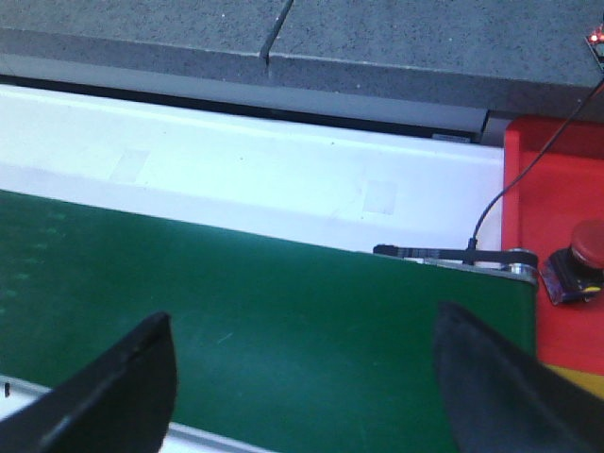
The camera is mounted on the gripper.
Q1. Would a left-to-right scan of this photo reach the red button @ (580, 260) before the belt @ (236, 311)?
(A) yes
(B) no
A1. B

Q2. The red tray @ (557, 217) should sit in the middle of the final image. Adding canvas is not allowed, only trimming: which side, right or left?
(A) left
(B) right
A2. A

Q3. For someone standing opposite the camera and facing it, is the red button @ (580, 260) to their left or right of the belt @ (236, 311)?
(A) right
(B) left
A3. B

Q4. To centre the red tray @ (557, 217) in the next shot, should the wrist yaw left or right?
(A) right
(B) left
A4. A

